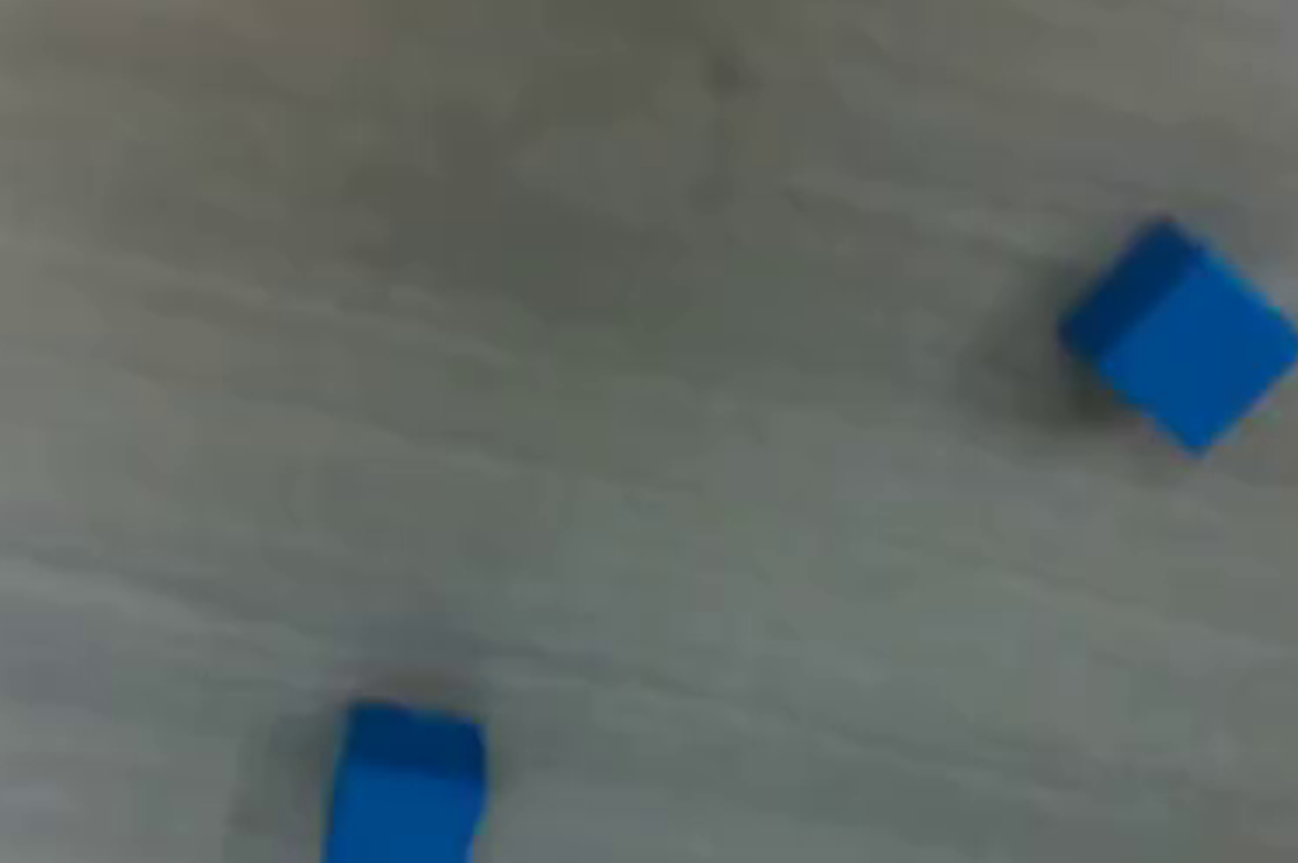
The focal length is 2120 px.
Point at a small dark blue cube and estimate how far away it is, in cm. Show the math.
Location: (1177, 332)
Endpoints: (1112, 272), (1253, 401)
Apparent size = √((1253 − 1112)² + (401 − 272)²) = 191 px
Physical size ≈ 3.2 cm
Depth = focal length × physical size / apparent size = 2120 × 3.2 / 191 = 35.5 cm
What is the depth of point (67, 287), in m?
0.36
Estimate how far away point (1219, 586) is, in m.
0.39
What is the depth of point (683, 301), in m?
0.37
